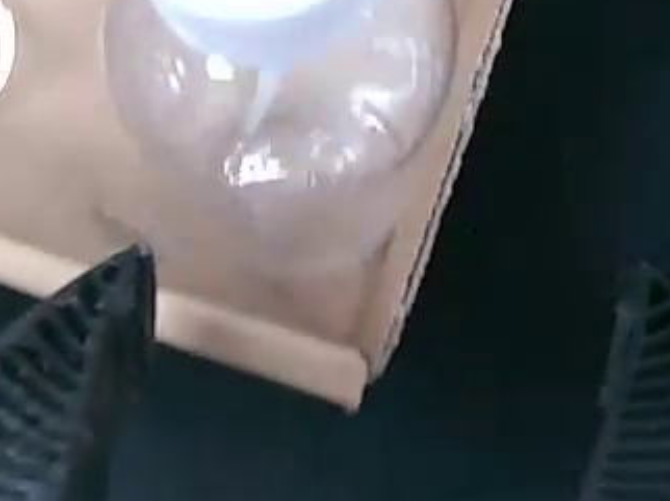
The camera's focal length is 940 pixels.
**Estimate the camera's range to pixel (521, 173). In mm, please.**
~187 mm

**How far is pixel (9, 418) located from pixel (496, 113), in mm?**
~120 mm

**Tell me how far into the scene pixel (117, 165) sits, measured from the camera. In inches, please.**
~7.6 in

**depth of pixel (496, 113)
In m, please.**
~0.189 m

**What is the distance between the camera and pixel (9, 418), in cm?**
~10.0 cm

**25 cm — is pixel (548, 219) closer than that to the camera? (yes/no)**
yes

